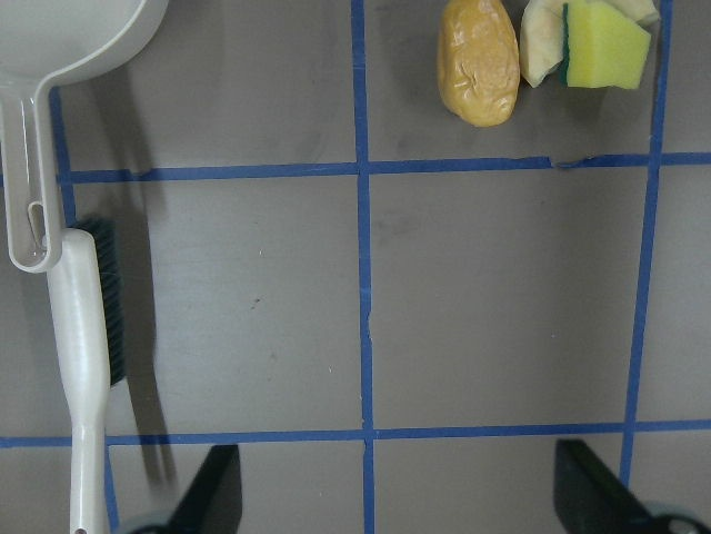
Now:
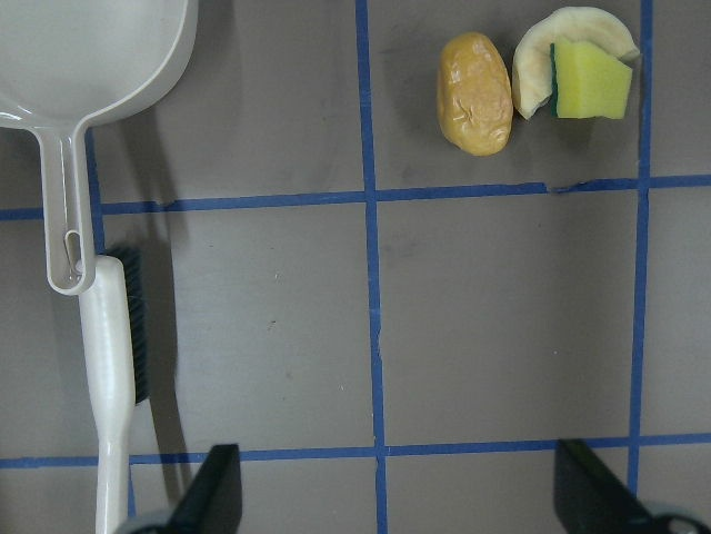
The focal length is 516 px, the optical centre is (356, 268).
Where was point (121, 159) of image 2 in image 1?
[92, 122]
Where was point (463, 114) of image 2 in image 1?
[466, 80]
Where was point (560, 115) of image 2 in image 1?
[570, 83]
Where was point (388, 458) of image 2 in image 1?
[376, 441]
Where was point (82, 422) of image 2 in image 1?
[56, 401]
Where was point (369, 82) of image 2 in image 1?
[363, 42]
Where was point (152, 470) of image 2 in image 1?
[131, 451]
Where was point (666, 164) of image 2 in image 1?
[679, 139]
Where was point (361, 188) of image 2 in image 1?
[353, 159]
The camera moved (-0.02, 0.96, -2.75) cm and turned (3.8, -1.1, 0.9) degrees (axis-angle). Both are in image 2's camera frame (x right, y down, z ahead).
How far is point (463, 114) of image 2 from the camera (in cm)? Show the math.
Match in image 1: (466, 80)
Lens distortion: small
Corrected for the turn = (466, 80) rotated by (-3.8, 1.1, -0.9) degrees = (471, 115)
Parallax in x = 471 - 463 = 8 px, too small to triangulate
Depth ≈ 38.8 cm
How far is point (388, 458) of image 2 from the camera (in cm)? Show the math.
Match in image 1: (376, 441)
Lens distortion: small
Corrected for the turn = (376, 441) rotated by (-3.8, 1.1, -0.9) degrees = (390, 480)
Parallax in y = 480 - 458 = 22 px
Pixels from centre = 480 - 268 = 212 px
Depth = (focal length × move down - pixels from centre × move ahead) / parallax = (516 × 0.96 - 212 × (-2.75)) / 22 = (495.36 - (-583)) / 22 = 1078.36 / 22 = 49.0 cm
